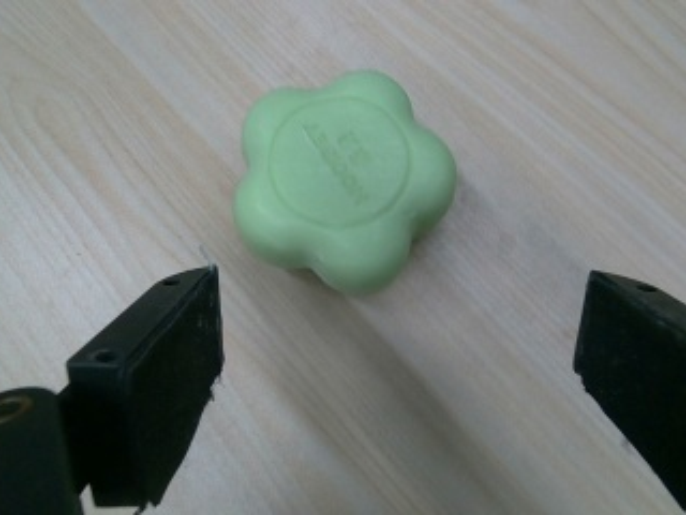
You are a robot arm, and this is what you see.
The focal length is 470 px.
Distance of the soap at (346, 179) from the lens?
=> 12.6 cm
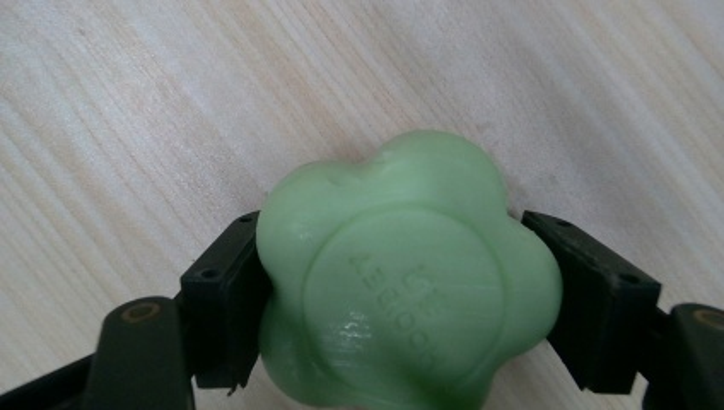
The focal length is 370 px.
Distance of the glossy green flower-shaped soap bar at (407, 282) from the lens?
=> 6.6 cm
